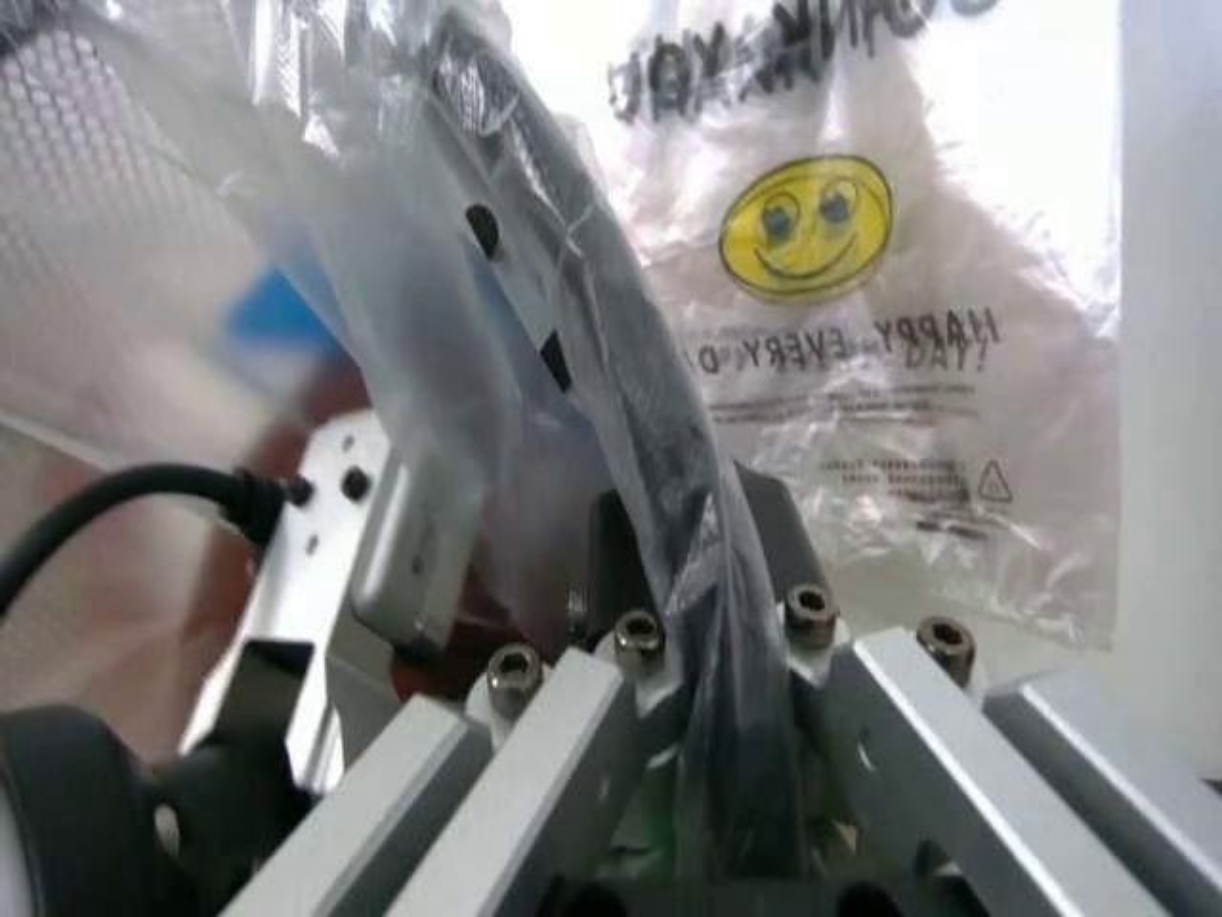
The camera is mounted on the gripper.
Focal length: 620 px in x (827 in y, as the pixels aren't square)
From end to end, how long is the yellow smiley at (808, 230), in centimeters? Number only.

10.1

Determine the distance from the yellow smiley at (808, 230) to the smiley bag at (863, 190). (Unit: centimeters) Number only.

3.6

